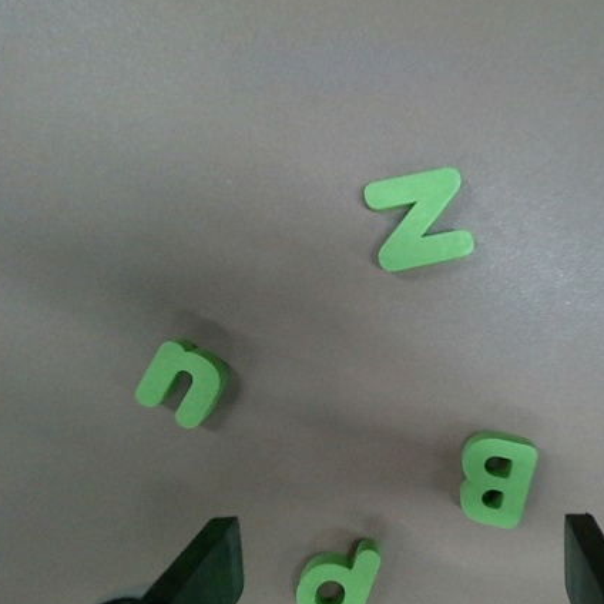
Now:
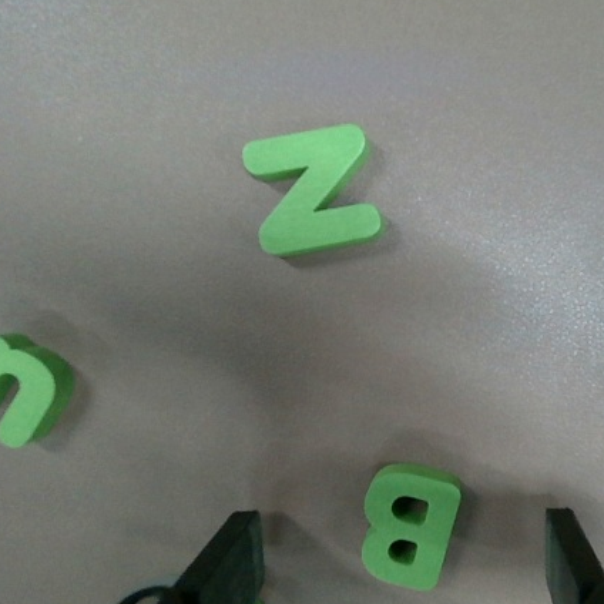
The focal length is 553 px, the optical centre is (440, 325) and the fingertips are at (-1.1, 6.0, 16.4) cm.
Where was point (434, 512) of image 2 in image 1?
[517, 467]
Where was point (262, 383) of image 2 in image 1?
[378, 370]
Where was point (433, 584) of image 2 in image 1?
[516, 523]
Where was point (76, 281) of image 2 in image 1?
[228, 295]
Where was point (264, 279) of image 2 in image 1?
[380, 289]
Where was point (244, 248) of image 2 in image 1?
[363, 265]
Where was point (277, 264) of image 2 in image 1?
[390, 277]
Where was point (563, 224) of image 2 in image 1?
out of view
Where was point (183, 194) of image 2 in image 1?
[313, 224]
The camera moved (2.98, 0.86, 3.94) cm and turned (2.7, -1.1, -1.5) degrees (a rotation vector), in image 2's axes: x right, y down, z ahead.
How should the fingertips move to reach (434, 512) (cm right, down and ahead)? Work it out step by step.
In image 1: (517, 467)
Lens distortion: small
Without the rotation = (517, 467) rotated by (-2.7, 1.1, 1.5) degrees = (525, 498)
Disparity in x = 525 - 434 = 91 px
Pixels from centre = 525 - 440 = 85 px
Depth = (focal length * move right - pixels from centre * move ahead) / disparity = (553 * 2.98 - 85 * 3.94) / 91 = (1647.94 - 334.9) / 91 = 1313.04 / 91 = 14.4 cm
Right of the camera = (x - centre x) * depth / focal length = (434 - 440) * 14.4 / 553 = -0.2 cm
Down from the camera = (y - centre y) * depth / focal length = (512 - 325) * 14.4 / 553 = 4.9 cm
From the fingertips = (right, down, depth) - fingertips = (-0.2, 4.9, 14.4) - (-1.1, 6.0, 16.4) = (0.9, -1.1, -2.0) cm
Would the fingertips close on that exact spot? maybe
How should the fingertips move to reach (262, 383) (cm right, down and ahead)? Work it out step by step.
In image 1: (378, 370)
Lens distortion: small
Without the rotation = (378, 370) rotated by (-2.7, 1.1, 1.5) degrees = (387, 395)
Disparity in x = 387 - 262 = 125 px
Pixels from centre = 387 - 440 = -53 px
Depth = (focal length * move right - pixels from centre * move ahead) / disparity = (553 * 2.98 - (-53) * 3.94) / 125 = (1647.94 - (-208.82)) / 125 = 1856.76 / 125 = 14.9 cm
Right of the camera = (x - centre x) * depth / focal length = (262 - 440) * 14.9 / 553 = -4.8 cm
Down from the camera = (y - centre y) * depth / focal length = (383 - 325) * 14.9 / 553 = 1.6 cm
From the fingertips = (right, down, depth) - fingertips = (-4.8, 1.6, 14.9) - (-1.1, 6.0, 16.4) = (-3.7, -4.4, -1.5) cm
Would the fingertips close on that exact spot? no
